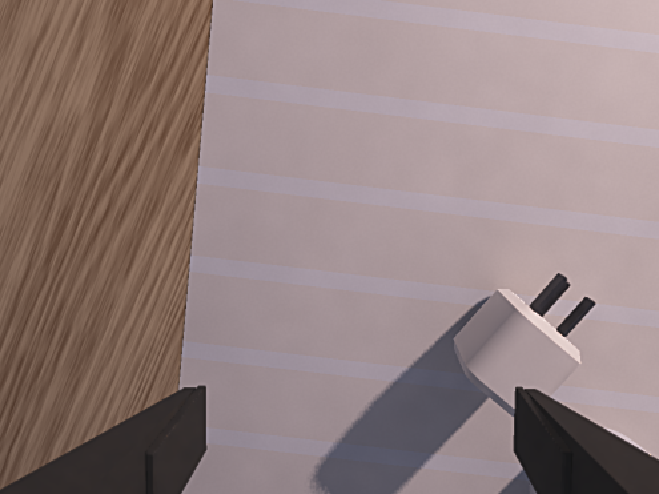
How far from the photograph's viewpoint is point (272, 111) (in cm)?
20.1

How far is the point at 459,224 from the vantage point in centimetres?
20.2

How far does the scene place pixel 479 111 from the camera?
0.639ft

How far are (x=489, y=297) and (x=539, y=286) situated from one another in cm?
2.0

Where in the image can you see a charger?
(519, 344)

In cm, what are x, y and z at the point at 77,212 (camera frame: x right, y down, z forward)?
(-9.4, -1.3, 21.3)

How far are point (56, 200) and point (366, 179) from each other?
11.8 cm

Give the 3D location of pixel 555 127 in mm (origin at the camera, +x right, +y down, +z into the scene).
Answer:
(84, -44, 193)

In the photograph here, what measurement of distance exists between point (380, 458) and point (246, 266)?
9.2cm

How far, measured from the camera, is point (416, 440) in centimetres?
21.6

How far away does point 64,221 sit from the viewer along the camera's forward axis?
0.703 ft

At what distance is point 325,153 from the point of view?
0.662ft

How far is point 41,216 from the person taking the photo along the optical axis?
0.704 feet

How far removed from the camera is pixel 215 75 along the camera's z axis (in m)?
0.201
